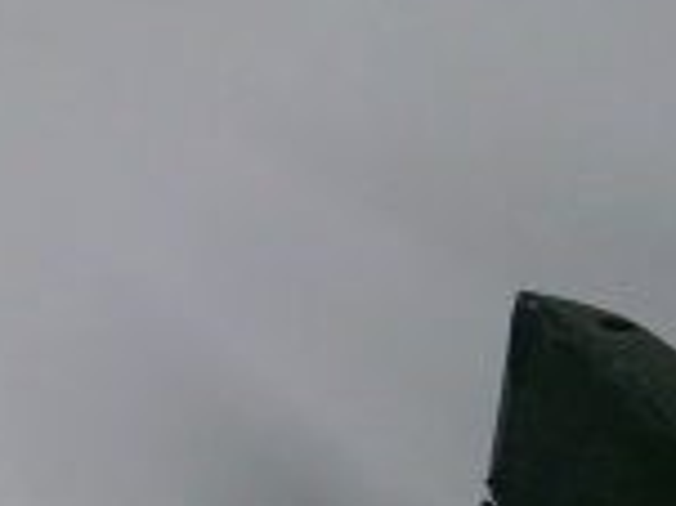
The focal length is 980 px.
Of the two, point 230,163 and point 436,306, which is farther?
point 230,163

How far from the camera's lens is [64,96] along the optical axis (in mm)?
241

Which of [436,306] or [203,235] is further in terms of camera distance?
[203,235]

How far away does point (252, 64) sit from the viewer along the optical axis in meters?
0.233

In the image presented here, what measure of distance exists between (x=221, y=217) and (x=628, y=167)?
0.078m

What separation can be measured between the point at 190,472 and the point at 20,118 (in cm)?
11.3

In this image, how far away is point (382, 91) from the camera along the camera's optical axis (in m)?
0.219

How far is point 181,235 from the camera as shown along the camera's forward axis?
20.7 centimetres

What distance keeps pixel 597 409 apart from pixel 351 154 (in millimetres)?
128

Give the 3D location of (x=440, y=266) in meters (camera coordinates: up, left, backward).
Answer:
(-0.003, -0.018, -0.190)

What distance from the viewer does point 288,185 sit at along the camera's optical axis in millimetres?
209

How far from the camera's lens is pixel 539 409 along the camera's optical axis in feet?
0.320

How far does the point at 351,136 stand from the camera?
8.40 inches

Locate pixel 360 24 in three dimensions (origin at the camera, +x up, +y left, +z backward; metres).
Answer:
(0.053, -0.004, -0.233)

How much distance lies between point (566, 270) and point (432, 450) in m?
0.042

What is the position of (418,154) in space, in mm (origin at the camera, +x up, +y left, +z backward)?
(20, -15, -207)

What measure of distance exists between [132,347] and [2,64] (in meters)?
0.105

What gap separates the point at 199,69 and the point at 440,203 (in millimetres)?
74

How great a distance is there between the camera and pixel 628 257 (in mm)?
184

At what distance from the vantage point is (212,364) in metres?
0.187

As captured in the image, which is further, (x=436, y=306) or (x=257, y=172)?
(x=257, y=172)
